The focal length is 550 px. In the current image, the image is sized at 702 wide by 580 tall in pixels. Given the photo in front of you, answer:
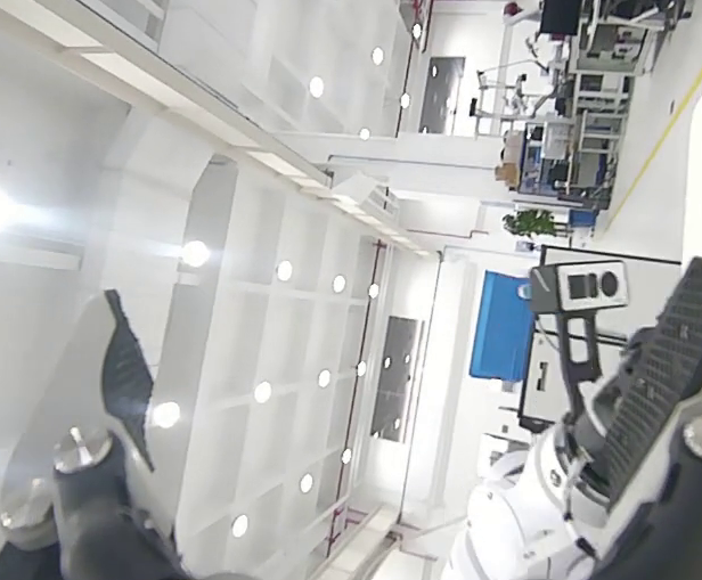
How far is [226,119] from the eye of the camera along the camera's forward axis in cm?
430.4

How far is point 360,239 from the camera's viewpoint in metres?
7.649

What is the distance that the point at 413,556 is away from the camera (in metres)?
7.663

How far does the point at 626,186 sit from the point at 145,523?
6171mm

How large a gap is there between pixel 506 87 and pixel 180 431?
542.0 cm

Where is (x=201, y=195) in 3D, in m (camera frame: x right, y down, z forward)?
(-1.382, -0.906, 5.142)

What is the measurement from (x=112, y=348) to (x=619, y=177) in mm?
6499

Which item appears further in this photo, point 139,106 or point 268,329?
point 268,329

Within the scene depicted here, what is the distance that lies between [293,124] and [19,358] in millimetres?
3477

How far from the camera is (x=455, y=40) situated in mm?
7595

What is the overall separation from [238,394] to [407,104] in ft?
15.155

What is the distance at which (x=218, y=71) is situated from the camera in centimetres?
447.2

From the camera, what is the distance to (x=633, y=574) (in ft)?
0.242

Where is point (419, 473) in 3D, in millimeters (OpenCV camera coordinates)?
(999, 2519, 7706)

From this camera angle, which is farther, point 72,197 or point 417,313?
point 417,313

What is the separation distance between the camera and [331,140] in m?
5.757

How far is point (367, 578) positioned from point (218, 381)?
13.338 feet

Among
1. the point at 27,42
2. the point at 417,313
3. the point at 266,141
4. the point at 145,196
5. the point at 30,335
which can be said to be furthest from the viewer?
the point at 417,313

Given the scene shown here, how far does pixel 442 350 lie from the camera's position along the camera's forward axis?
300.04 inches

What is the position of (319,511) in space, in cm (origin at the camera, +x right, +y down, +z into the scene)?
(-38.7, 300.0, 762.3)

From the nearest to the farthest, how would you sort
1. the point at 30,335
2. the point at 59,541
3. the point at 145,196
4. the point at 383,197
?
1. the point at 59,541
2. the point at 30,335
3. the point at 145,196
4. the point at 383,197

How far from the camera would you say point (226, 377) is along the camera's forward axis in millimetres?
5641

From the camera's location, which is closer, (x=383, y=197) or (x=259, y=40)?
(x=259, y=40)
